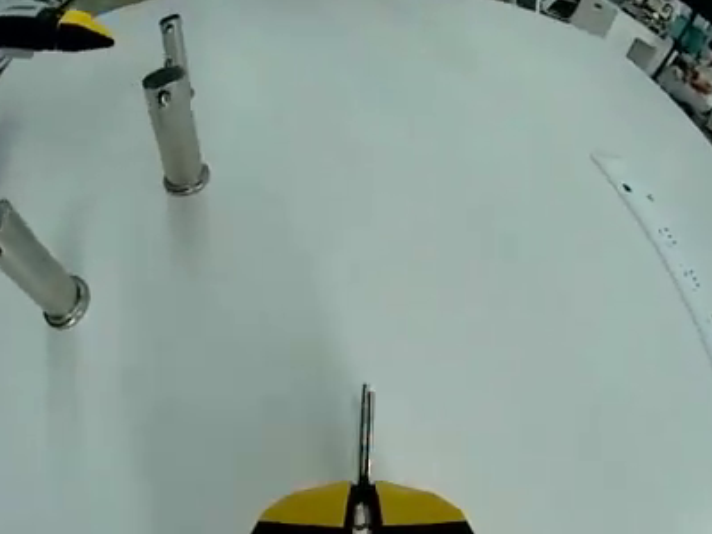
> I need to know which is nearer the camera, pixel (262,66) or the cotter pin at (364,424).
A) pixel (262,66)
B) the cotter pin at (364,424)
B)
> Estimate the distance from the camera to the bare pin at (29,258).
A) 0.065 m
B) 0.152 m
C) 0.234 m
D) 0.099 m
D)
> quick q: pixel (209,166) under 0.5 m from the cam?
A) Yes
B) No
A)
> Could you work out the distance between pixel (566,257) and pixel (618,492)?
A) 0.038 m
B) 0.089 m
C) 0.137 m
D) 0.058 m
C)
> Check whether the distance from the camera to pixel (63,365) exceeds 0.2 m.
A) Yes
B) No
B)
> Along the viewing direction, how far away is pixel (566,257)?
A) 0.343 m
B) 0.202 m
B)
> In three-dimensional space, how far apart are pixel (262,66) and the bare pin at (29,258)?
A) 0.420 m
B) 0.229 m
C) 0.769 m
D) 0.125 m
B)
